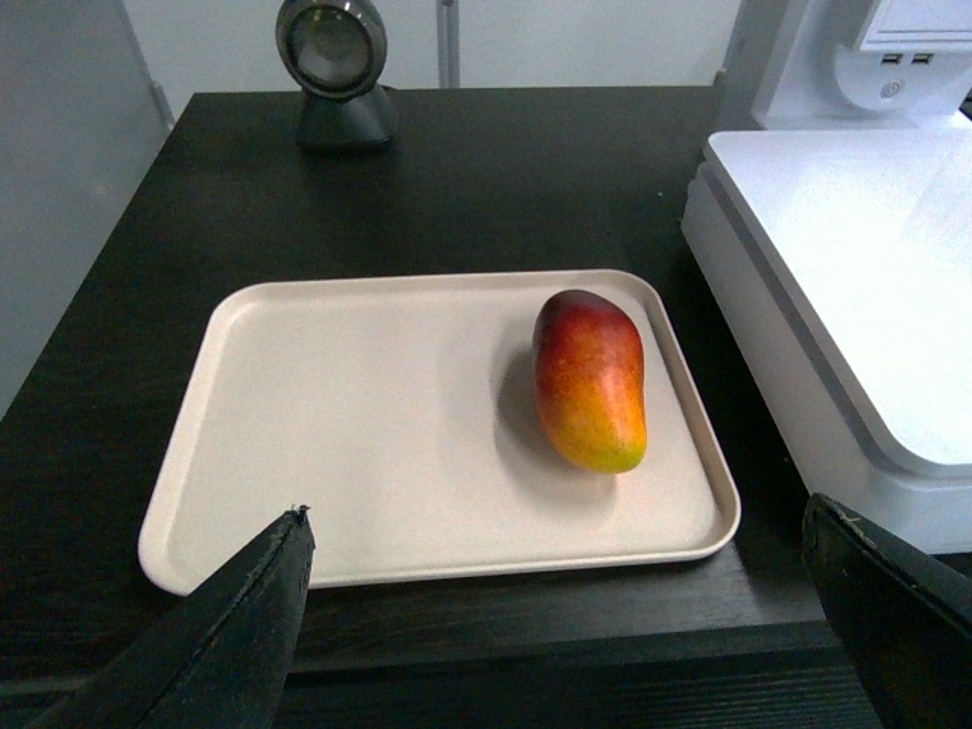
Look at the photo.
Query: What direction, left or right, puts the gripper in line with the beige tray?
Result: left
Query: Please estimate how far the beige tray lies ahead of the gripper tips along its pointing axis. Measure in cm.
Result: around 20.8cm
